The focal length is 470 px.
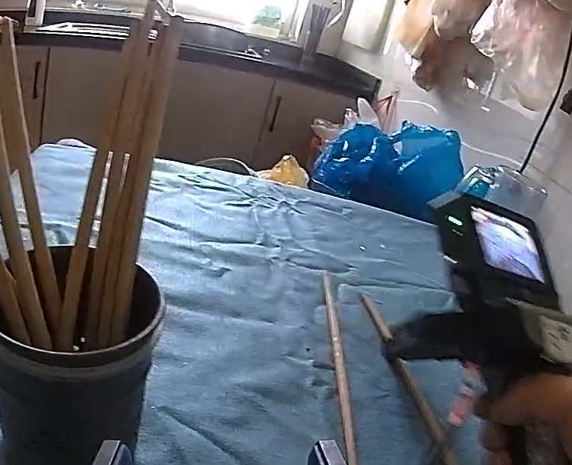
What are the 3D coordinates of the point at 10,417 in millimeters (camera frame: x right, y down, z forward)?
(-120, 77, 168)

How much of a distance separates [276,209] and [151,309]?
39.9cm

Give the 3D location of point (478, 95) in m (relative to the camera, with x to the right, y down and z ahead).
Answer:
(0.454, -0.337, 1.017)

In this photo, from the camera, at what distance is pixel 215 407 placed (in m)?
0.279

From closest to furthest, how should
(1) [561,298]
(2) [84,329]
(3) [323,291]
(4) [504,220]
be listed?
(2) [84,329], (4) [504,220], (3) [323,291], (1) [561,298]

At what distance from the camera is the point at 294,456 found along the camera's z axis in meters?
0.264

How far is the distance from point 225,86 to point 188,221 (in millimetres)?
1104

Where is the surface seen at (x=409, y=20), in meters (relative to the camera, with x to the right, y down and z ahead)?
(0.350, -0.600, 1.190)

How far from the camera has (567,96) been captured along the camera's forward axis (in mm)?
715

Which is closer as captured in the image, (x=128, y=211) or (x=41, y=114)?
(x=128, y=211)

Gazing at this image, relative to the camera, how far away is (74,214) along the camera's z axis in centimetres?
43.6

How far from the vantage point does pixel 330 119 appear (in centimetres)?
158.7

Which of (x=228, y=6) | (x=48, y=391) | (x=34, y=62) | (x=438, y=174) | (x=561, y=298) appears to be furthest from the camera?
(x=228, y=6)

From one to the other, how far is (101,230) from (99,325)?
0.045 metres

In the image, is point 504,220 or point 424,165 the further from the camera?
point 424,165

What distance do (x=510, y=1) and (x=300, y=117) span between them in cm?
92.0

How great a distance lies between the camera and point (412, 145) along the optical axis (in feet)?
2.878

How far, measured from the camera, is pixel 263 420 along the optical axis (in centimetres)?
28.2

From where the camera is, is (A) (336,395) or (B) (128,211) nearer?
(B) (128,211)

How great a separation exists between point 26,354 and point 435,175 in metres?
0.821

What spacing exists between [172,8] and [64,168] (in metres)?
1.444

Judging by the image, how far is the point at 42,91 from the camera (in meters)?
1.363

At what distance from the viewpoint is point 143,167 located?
0.691 feet
